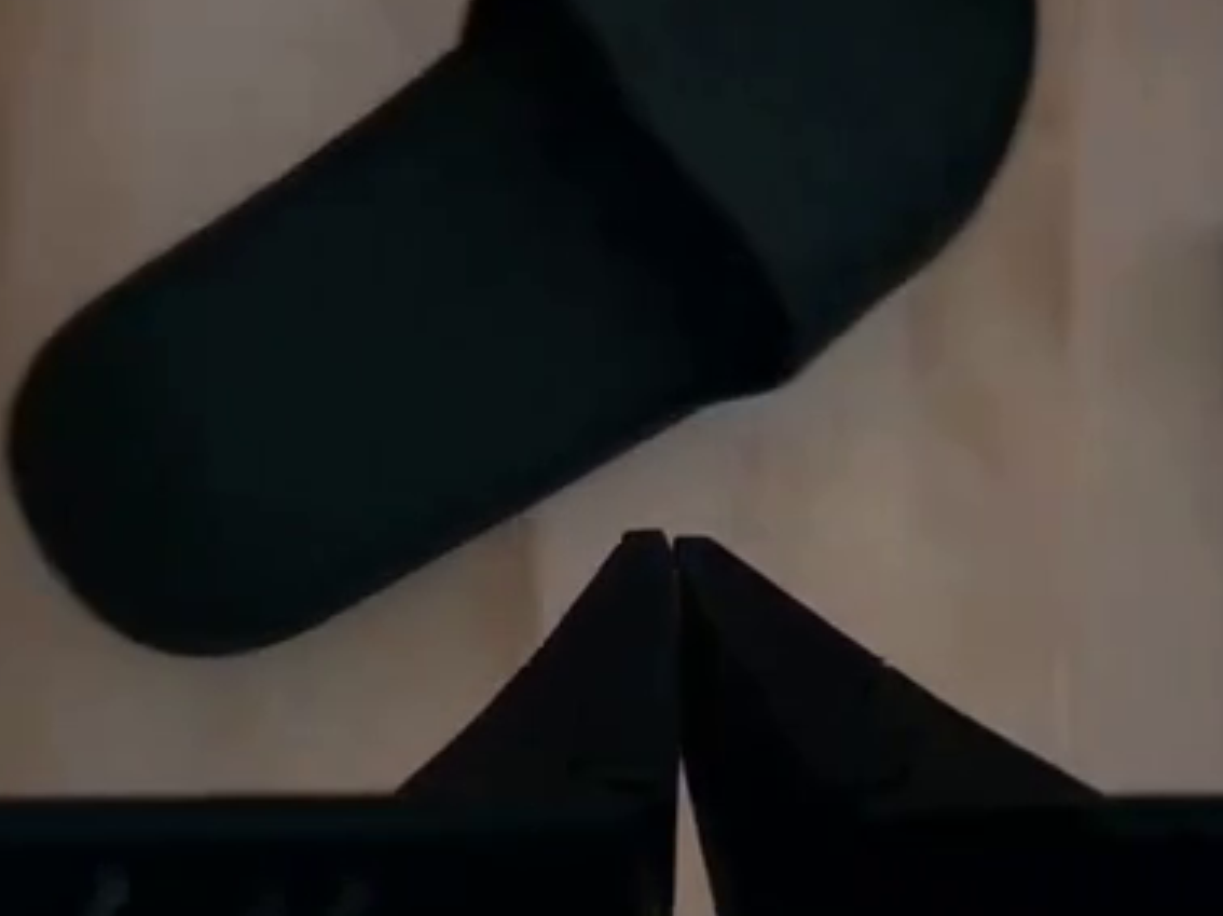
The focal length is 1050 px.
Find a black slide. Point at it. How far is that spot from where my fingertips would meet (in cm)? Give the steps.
Where the fingertips would meet: pixel (675, 593), depth ≈ 11.0 cm
Black slide: pixel (674, 169), depth ≈ 18.8 cm
Ahead = object depth - fingertip depth = 18.8 - 11.0 = 7.8 cm
Right of the fingertips ≈ 0.7 cm
Down from the fingertips ≈ -6.2 cm
Straight-line distance = √(ahead² + right² + down²) = √(7.8² + 0.7² + (-6.2)²) = 10.0 cm
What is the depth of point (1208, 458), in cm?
27.4
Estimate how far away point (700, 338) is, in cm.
21.2
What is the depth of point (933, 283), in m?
0.26
